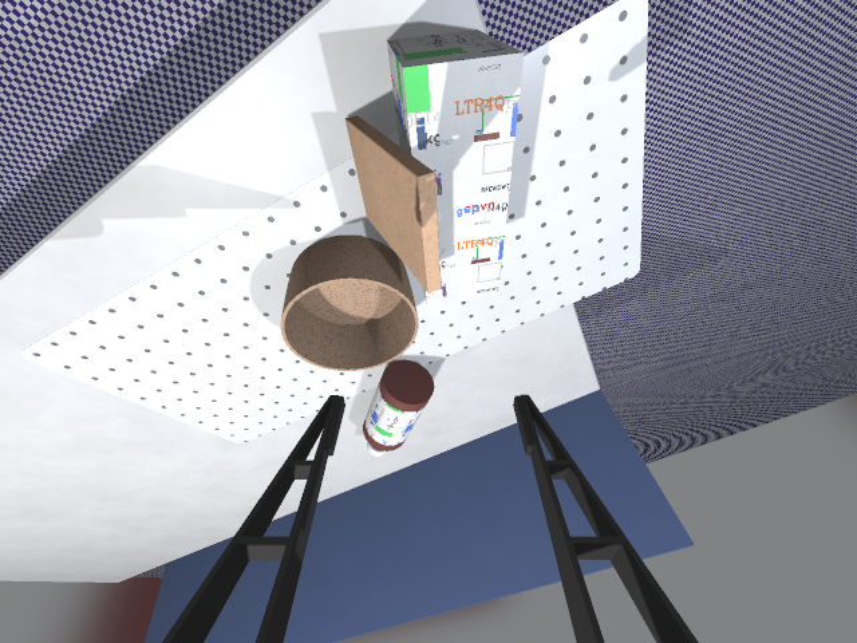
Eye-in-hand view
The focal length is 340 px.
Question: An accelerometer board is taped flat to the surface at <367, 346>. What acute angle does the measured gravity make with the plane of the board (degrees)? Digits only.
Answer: 1

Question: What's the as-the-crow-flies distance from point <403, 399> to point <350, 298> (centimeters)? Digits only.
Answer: 12.2

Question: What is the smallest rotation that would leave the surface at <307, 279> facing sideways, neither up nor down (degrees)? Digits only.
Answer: 0

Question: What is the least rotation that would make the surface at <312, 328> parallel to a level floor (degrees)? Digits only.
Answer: 88

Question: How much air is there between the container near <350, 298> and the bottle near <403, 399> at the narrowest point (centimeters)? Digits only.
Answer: 5.9

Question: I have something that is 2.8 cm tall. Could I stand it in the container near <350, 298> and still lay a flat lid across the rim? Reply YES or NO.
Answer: YES

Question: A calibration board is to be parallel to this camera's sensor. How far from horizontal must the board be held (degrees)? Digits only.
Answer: 47

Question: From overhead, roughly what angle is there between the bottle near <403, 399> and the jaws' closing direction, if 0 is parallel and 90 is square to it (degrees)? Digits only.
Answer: 71

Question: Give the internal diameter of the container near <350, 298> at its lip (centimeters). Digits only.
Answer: 10.0

